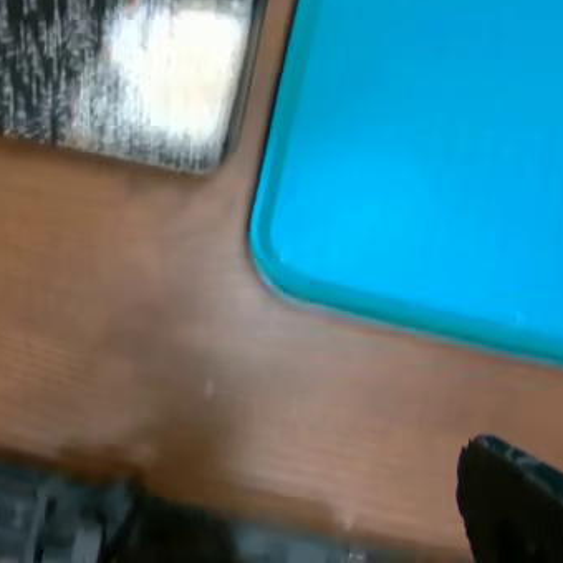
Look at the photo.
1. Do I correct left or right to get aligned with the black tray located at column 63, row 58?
Left.
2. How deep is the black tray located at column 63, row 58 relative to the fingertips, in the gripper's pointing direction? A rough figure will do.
Roughly 0.34 m.
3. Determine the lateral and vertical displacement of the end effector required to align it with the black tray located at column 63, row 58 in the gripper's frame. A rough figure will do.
0.10 m left, 0.04 m up.
